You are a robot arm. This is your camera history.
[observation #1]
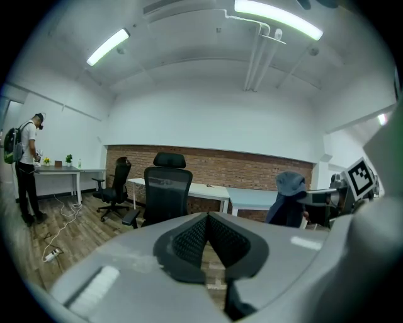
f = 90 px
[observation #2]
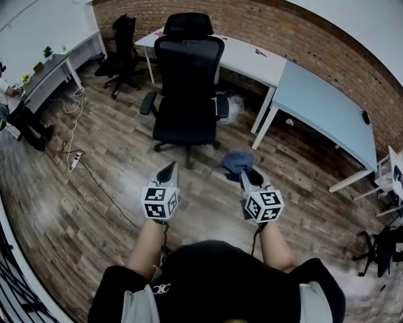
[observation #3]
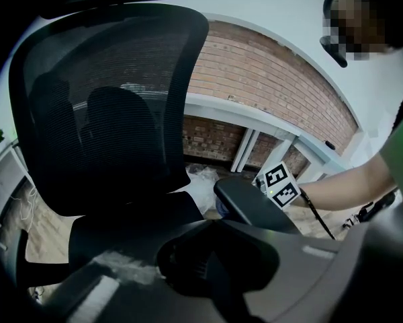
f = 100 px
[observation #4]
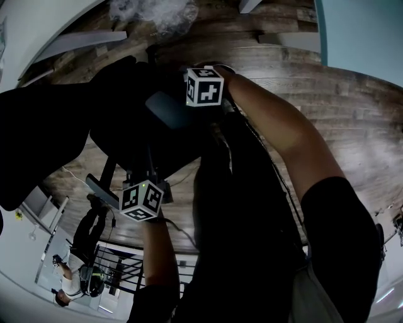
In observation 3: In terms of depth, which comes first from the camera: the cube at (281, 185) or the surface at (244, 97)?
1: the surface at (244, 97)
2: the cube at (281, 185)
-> 2
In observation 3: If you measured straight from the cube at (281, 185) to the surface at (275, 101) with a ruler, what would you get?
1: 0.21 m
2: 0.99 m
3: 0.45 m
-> 2
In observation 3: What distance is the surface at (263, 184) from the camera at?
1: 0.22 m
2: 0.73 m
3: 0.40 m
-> 1
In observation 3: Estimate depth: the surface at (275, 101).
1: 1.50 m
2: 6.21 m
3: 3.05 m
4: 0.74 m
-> 4
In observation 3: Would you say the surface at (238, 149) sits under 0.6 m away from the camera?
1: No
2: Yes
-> 1
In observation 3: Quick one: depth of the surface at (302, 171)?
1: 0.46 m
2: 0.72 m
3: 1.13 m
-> 3
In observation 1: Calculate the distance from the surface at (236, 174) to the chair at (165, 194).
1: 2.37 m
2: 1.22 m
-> 2
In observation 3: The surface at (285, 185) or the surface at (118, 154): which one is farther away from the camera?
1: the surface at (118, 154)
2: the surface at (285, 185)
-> 1
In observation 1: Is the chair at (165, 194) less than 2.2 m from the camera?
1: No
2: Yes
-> 2
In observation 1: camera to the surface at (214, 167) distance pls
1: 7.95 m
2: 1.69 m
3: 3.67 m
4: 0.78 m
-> 2
